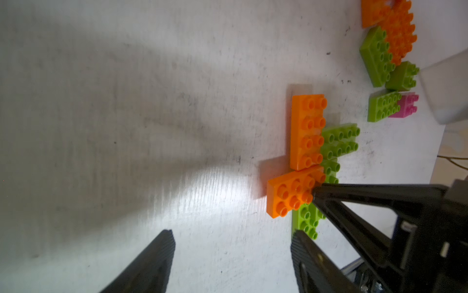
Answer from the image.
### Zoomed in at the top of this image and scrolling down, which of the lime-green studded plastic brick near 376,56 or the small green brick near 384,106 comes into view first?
the lime-green studded plastic brick

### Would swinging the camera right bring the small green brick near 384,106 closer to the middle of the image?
yes

